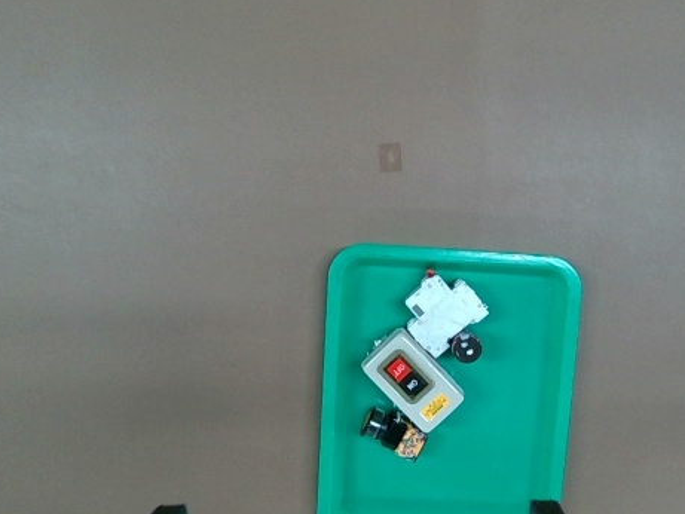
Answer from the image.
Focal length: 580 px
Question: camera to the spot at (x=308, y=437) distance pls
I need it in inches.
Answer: Around 25.0in.

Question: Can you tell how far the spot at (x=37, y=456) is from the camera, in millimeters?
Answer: Around 662mm.

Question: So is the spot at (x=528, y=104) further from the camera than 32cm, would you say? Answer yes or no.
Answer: Yes.

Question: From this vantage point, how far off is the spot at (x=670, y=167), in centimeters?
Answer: Around 58.9cm.

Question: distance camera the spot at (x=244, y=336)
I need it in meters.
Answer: Around 0.636m.

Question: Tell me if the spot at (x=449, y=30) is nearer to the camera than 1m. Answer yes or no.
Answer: Yes.

